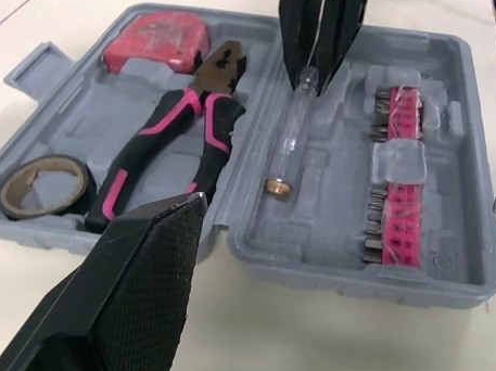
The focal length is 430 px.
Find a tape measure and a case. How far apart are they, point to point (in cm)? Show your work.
Tape measure: at (157, 38), depth ≈ 28.6 cm
Case: at (355, 278), depth ≈ 17.7 cm
Offset in the image plane ≈ 18.1 cm
Depth offset = 28.6 − 17.7 = 10.9 cm
Distance = √(offset in the image plane² + depth offset²) = √(18.1² + 10.9²) = 21.1 cm
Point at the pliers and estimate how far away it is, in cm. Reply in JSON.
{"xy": [160, 137], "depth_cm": 23.4}
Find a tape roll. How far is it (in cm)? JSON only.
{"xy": [46, 187], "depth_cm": 21.6}
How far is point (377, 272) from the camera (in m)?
0.179
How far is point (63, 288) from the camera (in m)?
0.061
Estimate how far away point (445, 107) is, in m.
0.262
